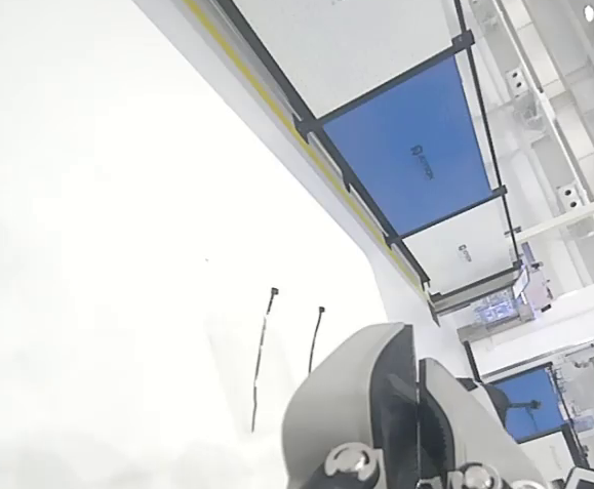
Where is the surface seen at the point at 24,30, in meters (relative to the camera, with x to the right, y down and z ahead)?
(-0.132, -0.103, 0.305)

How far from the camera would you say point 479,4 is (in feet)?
16.277

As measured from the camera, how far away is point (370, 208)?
245.6 cm

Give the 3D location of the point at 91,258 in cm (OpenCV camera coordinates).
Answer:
(-10.0, 1.2, 27.0)

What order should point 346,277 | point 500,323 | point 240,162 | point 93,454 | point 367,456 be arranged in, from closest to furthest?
point 367,456 → point 93,454 → point 240,162 → point 346,277 → point 500,323

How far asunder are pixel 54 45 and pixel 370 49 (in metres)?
1.698

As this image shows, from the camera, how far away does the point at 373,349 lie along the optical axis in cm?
11.2

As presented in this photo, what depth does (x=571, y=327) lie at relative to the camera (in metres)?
2.856

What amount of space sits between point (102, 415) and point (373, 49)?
1846 millimetres

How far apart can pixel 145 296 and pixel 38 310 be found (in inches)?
2.51

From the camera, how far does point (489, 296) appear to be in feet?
10.888

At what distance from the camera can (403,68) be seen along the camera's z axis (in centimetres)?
190.5

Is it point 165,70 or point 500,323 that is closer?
point 165,70

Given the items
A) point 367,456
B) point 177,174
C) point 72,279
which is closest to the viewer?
point 367,456

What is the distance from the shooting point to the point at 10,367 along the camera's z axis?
0.684ft

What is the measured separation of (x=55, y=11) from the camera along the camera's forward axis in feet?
1.099

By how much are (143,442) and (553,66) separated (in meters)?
5.713

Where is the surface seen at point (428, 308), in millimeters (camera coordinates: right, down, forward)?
(964, 465, 3131)

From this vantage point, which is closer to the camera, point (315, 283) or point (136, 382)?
point (136, 382)

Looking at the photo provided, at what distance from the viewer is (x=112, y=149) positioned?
1.065ft

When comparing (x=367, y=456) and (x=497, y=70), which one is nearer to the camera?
(x=367, y=456)

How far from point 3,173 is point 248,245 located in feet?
0.653

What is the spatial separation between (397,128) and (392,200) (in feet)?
1.420
